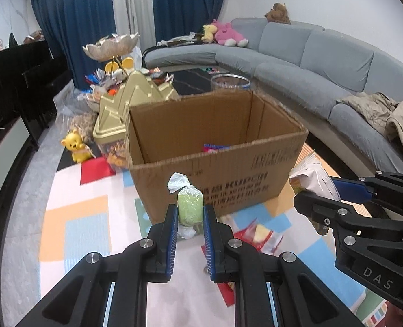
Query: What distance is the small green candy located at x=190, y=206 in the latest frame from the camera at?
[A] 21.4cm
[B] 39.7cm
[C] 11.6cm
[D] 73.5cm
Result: [C]
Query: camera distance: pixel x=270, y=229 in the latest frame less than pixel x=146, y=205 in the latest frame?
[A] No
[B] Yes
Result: [A]
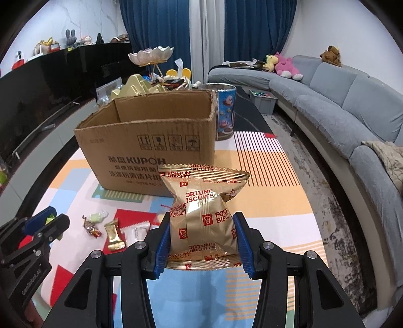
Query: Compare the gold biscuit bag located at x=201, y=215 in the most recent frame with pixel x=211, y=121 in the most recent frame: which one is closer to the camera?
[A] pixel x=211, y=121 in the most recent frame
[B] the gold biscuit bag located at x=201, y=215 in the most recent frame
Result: [B]
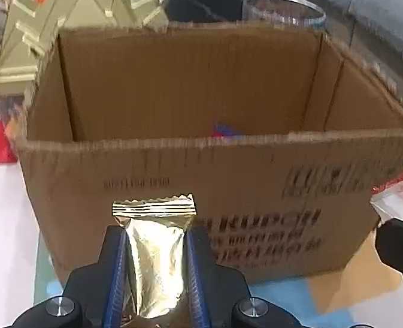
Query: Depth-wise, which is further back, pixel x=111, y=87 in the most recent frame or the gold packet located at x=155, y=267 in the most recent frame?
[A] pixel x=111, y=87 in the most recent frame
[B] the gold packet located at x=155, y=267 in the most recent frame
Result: [A]
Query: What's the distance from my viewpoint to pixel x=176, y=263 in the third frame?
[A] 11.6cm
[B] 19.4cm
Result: [A]
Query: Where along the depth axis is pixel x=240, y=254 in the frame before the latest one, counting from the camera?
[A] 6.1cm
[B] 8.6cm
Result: [B]
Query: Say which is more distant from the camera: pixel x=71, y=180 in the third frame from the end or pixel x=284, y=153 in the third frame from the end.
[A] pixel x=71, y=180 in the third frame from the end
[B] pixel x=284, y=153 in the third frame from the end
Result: [A]
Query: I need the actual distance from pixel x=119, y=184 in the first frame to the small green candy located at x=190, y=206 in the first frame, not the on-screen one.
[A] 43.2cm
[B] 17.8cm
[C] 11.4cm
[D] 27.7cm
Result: [D]
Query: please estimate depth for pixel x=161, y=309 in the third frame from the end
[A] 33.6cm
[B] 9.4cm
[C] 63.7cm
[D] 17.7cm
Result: [D]
